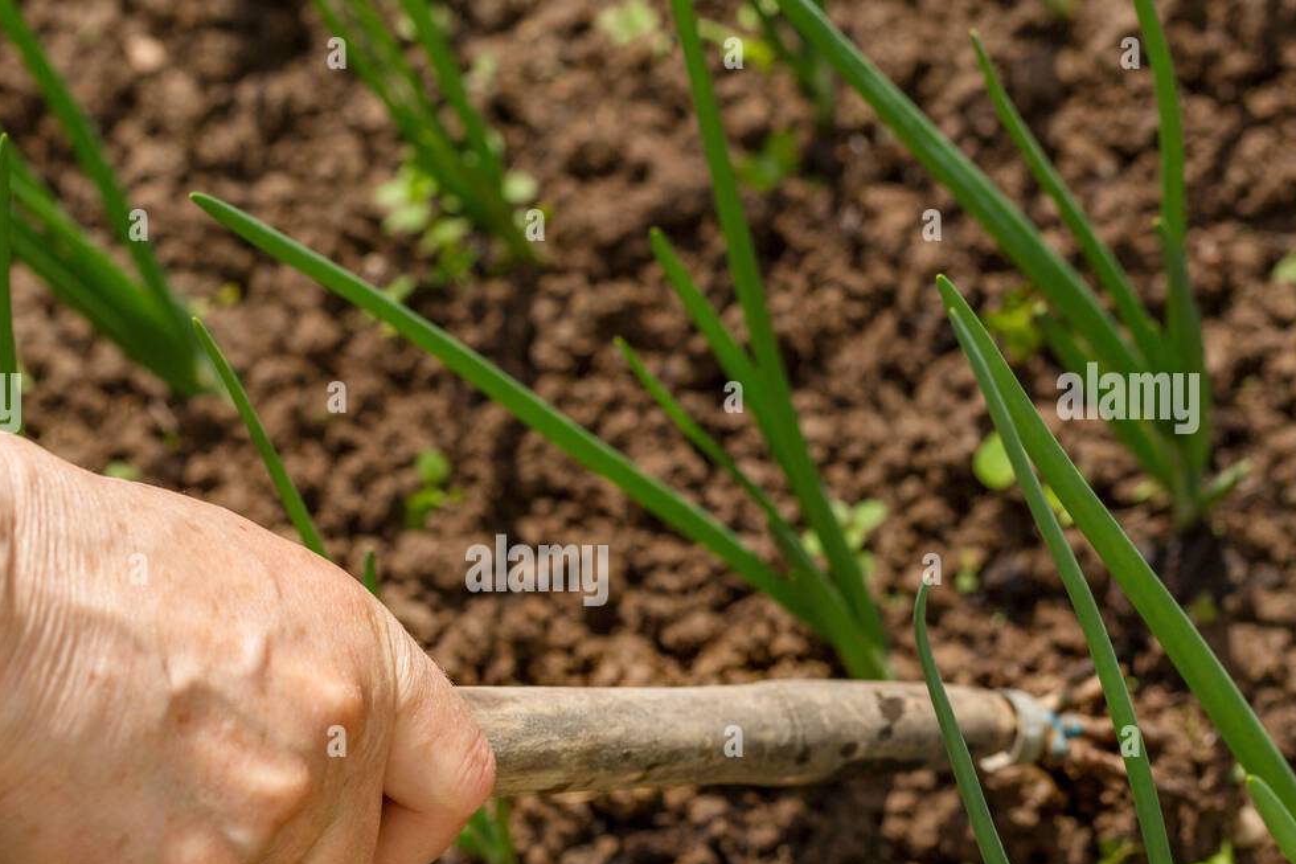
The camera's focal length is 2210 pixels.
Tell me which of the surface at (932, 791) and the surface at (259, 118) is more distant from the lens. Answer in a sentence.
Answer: Given the surface at (932, 791) and the surface at (259, 118), the farther one from the lens is the surface at (259, 118).
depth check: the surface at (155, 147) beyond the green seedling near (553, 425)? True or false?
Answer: True
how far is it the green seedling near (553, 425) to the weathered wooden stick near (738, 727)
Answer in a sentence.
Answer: The segment joining the green seedling near (553, 425) and the weathered wooden stick near (738, 727) has a length of 3.0 inches.
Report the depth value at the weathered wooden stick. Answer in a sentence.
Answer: Judging by eye, the weathered wooden stick is 18.1 inches from the camera.
